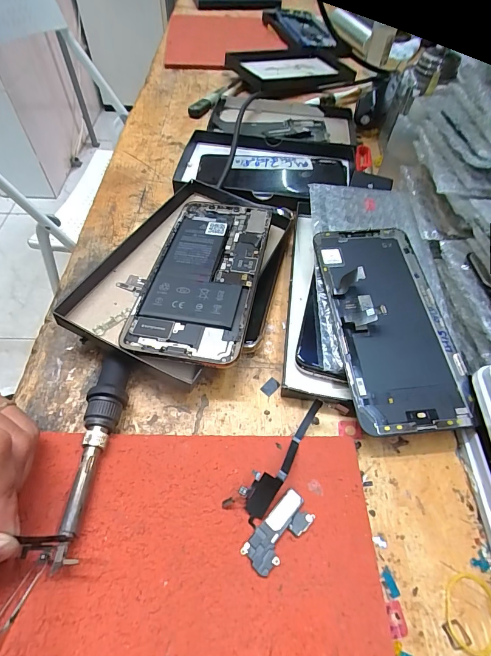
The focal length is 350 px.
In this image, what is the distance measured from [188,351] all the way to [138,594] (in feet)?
0.398

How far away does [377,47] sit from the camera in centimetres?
45.7

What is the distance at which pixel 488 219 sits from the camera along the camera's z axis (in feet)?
0.688

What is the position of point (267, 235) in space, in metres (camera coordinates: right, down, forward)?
(0.017, -0.073, 0.274)

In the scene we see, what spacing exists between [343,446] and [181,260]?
167 millimetres

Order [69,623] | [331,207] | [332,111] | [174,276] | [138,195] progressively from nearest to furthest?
[69,623], [174,276], [331,207], [138,195], [332,111]

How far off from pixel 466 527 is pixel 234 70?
1.759ft

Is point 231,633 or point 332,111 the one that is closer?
point 231,633

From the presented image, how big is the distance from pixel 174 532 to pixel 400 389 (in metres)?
0.148

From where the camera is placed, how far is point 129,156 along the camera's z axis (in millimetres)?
381

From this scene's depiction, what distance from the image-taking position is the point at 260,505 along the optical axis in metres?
0.182

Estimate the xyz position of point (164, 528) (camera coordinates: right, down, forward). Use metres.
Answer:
(-0.042, 0.103, 0.179)

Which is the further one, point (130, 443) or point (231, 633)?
point (130, 443)

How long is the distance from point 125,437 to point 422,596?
6.87 inches

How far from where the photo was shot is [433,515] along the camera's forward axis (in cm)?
19.1

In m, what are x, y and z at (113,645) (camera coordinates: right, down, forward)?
(-0.058, 0.139, 0.153)

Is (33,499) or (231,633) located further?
(33,499)

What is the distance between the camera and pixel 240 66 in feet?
1.458

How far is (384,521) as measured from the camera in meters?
0.189

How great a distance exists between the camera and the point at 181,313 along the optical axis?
228 mm

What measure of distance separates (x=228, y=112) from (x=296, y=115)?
0.084 m

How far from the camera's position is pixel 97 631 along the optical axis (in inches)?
6.09

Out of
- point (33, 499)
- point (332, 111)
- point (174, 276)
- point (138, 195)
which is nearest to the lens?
point (33, 499)
